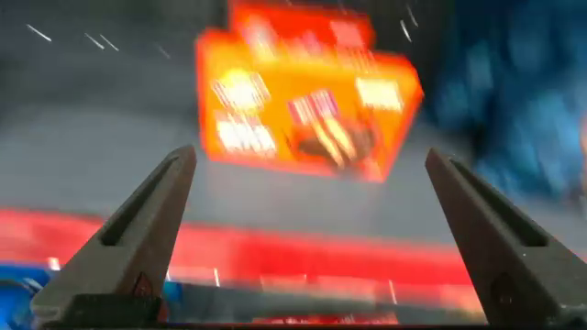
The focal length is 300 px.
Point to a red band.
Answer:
[275,252]

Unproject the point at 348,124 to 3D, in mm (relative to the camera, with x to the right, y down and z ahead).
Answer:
(48, -35, 261)

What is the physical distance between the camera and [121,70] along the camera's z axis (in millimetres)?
384

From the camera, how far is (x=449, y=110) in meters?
0.368

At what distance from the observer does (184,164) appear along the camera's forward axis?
108 millimetres

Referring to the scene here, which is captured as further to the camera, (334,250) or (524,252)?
(334,250)

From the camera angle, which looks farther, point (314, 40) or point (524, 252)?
point (314, 40)

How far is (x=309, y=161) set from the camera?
28.3 cm

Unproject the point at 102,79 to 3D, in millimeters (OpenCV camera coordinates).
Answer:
(-234, -105, 365)

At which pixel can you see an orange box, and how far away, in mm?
(303, 101), 249 mm

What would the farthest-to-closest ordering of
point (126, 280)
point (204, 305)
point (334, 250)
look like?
point (204, 305)
point (334, 250)
point (126, 280)

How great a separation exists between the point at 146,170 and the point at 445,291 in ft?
0.902

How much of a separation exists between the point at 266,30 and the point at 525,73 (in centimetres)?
28.3

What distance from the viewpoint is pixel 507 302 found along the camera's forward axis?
7.5 centimetres

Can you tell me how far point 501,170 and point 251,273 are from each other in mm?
260

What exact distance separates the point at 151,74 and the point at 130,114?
0.297 ft

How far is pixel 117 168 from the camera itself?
0.859ft

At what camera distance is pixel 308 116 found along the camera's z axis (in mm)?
257

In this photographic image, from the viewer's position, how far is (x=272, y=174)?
277 mm
